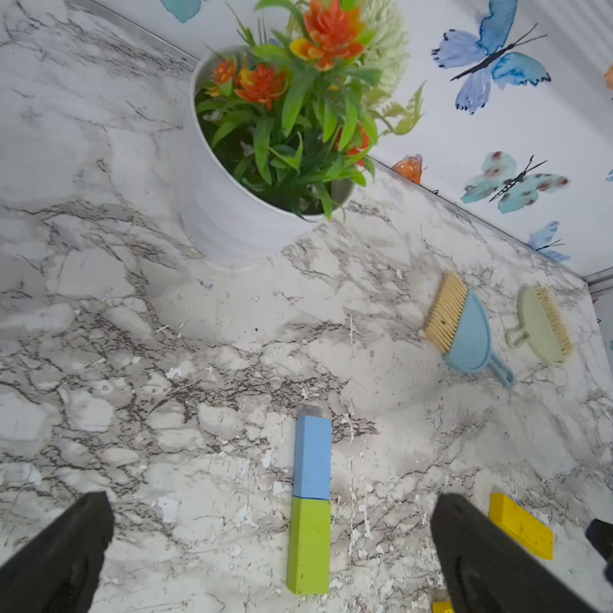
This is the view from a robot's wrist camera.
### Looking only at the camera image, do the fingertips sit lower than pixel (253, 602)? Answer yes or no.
no

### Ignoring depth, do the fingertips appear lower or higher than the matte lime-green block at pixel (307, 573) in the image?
higher

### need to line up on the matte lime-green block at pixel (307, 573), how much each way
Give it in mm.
right by 29 mm / down by 197 mm

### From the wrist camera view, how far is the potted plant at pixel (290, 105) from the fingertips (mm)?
150 mm

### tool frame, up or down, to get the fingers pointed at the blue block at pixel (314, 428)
down

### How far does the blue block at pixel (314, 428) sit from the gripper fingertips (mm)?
211 mm

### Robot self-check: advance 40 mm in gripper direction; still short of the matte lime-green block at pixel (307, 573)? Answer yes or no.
yes

